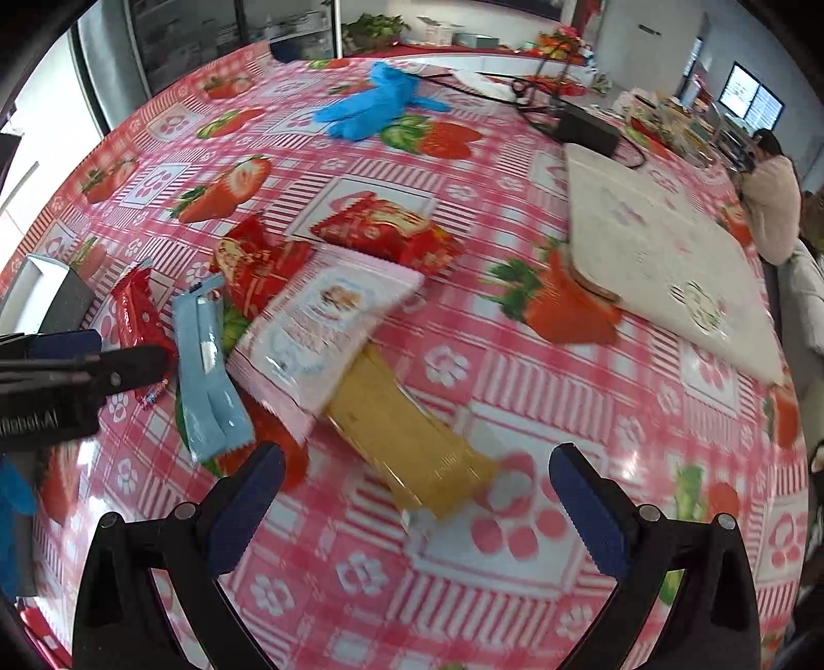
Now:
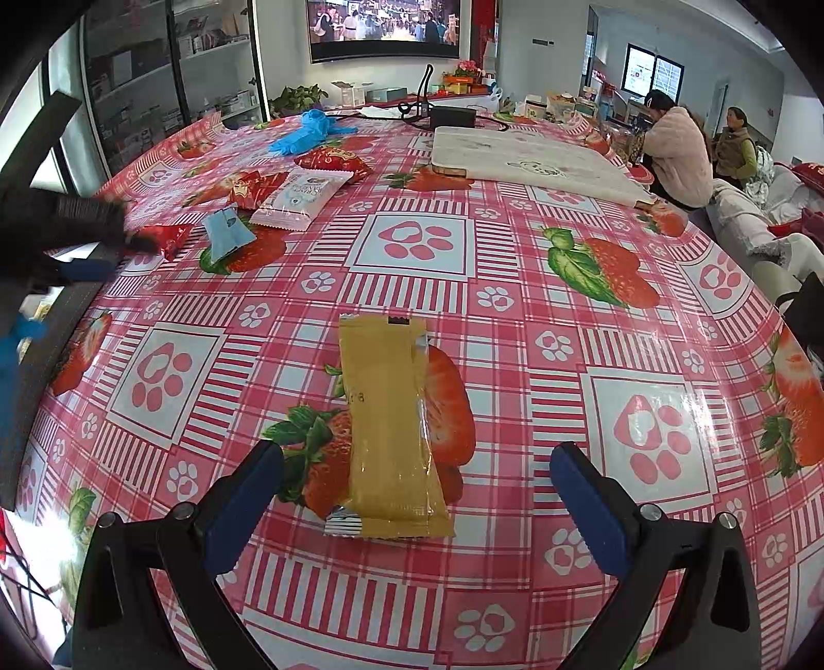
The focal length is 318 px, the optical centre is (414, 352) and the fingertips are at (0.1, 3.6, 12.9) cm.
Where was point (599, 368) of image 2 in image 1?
out of view
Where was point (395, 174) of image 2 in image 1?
[510, 263]
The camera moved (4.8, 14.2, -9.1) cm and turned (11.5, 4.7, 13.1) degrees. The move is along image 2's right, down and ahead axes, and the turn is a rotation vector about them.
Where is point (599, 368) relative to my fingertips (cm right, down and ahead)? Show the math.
Match in image 1: out of view, so can't triangulate
Estimated depth ~ 13.3 cm
Right of the camera ~ 8.7 cm
Down from the camera ~ 0.8 cm
Offset = (right, down, depth) - fingertips = (8.7, 0.8, 13.3) - (0.1, 3.6, 12.9) = (8.6, -2.8, 0.4) cm
Between the fingers? no
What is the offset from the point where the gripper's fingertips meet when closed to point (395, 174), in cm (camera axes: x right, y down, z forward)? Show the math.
Match in image 1: (510, 263)
Lens distortion: too large to triangulate
Estimated depth ~ 26.2 cm
Right of the camera ~ -1.8 cm
Down from the camera ~ -16.5 cm
Offset = (right, down, depth) - fingertips = (-1.8, -16.5, 26.2) - (0.1, 3.6, 12.9) = (-1.9, -20.1, 13.3) cm
Between the fingers? no
